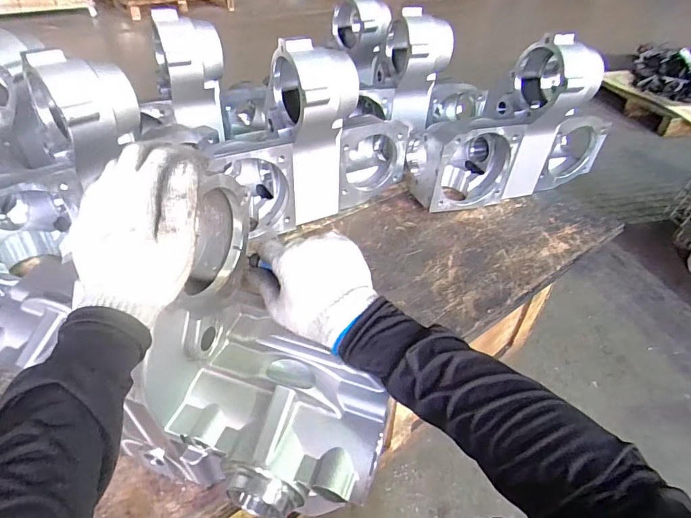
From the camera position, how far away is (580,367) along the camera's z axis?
4.583 feet

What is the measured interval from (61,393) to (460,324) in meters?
0.57

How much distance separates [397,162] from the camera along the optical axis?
95.7 cm

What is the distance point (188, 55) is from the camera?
825mm

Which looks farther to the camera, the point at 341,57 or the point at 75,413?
the point at 341,57

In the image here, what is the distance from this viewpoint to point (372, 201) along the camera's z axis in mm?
978

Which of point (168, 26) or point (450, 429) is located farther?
point (168, 26)

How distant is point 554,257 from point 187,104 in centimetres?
84.1

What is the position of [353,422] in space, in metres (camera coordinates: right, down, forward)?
(0.007, 0.155, 0.399)

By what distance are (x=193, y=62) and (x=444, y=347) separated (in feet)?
2.54

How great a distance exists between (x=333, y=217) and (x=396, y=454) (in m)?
0.61

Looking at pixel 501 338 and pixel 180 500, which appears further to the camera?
pixel 501 338

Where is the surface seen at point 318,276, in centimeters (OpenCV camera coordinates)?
(-2.5, 1.6, 38.6)

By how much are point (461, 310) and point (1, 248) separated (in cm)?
79.3

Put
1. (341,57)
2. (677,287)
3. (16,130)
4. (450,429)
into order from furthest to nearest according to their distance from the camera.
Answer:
(677,287) → (16,130) → (341,57) → (450,429)

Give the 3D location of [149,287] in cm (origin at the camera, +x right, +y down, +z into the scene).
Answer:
(-14.1, 2.1, 30.1)

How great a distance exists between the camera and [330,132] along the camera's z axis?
779 mm

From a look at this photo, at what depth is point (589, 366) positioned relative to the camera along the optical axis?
4.628 feet

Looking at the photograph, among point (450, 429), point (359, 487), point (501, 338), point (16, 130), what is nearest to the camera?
point (450, 429)

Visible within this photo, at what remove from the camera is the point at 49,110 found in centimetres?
66.3

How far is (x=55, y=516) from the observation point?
8.49 inches

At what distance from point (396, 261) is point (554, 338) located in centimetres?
96.2

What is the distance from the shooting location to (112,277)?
11.63 inches
